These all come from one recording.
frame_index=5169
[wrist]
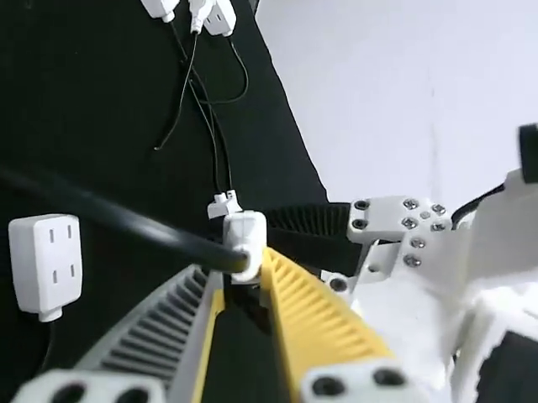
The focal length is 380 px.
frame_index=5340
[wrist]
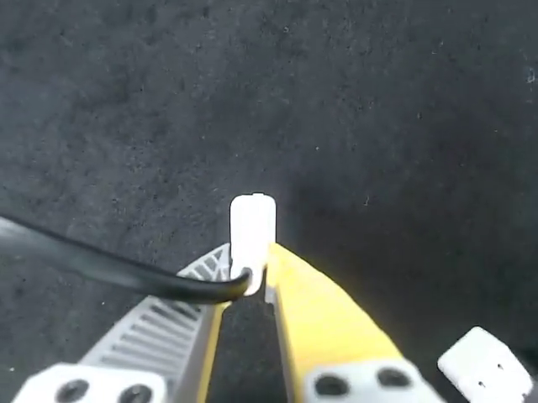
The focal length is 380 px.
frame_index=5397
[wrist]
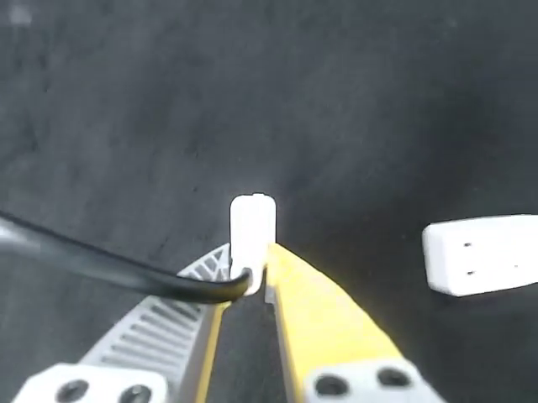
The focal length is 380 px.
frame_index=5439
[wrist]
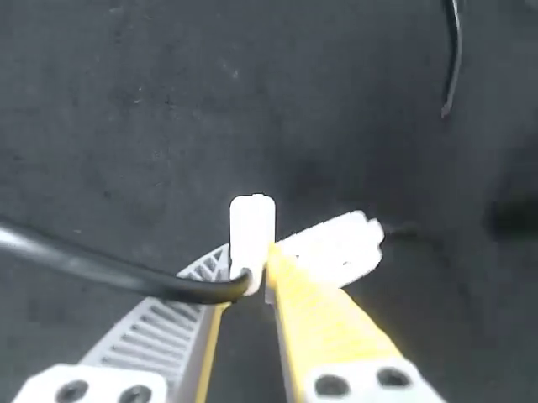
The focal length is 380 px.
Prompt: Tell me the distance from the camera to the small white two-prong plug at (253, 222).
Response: 12.1 cm

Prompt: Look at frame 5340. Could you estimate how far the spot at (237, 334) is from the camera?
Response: 18.1 cm

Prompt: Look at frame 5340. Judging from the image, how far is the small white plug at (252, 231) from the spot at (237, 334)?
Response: 7.9 cm

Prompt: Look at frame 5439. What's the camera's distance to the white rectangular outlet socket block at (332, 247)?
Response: 18.2 cm

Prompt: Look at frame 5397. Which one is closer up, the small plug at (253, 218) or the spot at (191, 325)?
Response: The spot at (191, 325)

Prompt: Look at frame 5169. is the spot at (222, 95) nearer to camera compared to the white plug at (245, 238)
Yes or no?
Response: No

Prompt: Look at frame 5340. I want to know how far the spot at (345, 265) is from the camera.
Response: 18.3 cm

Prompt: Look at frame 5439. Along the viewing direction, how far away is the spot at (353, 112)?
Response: 21.0 cm

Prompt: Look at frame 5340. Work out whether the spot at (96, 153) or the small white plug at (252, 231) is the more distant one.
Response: The spot at (96, 153)

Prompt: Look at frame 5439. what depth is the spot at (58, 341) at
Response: 17.6 cm

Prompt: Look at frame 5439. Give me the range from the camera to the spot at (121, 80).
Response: 19.2 cm

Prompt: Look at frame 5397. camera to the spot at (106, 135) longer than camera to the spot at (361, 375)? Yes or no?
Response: Yes

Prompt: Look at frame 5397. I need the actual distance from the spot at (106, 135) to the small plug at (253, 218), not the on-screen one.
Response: 8.3 cm

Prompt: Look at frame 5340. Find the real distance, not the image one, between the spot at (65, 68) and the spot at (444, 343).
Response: 21.9 cm

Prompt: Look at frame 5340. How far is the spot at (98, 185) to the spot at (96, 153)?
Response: 1.4 cm

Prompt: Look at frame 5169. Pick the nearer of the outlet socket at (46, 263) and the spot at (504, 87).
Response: The outlet socket at (46, 263)

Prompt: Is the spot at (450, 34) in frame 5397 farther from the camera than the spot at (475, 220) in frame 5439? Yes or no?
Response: No

